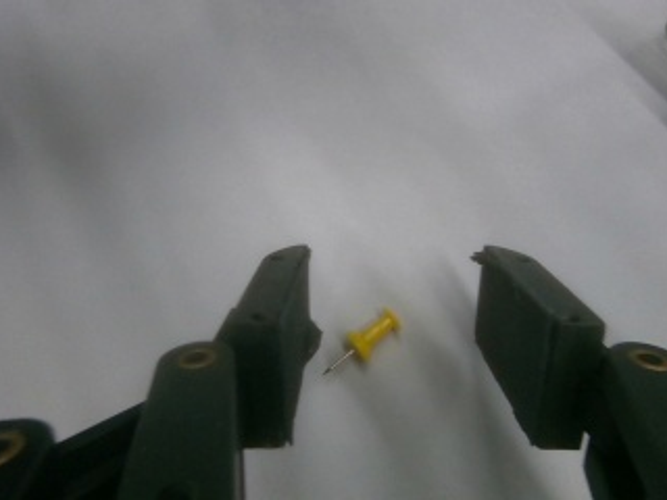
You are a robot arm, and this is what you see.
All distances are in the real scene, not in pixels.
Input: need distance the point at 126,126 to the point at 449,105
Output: Somewhere around 4.1 inches.
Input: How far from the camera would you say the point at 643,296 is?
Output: The point at 643,296 sits about 4.4 inches away.
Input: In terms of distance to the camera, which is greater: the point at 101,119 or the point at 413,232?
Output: The point at 101,119 is further away.
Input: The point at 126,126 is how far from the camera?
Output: 5.9 inches.
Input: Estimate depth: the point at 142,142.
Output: Estimated at 5.8 inches.
